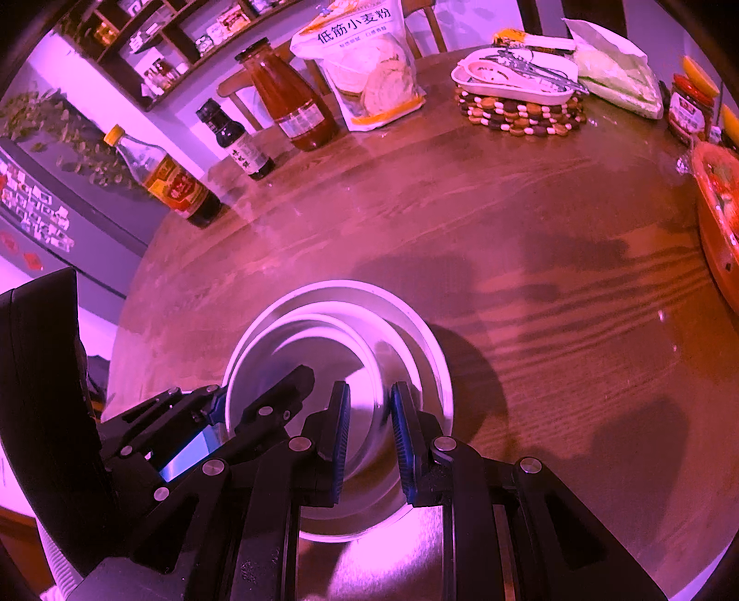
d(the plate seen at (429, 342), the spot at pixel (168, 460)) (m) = 0.143
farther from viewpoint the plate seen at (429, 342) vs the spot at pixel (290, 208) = spot at pixel (290, 208)
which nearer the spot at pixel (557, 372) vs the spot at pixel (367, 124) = spot at pixel (557, 372)
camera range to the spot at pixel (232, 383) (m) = 0.136
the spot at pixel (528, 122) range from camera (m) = 0.208
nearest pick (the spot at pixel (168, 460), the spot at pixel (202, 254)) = spot at pixel (168, 460)
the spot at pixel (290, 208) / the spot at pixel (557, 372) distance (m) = 0.311
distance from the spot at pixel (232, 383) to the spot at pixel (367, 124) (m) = 0.338
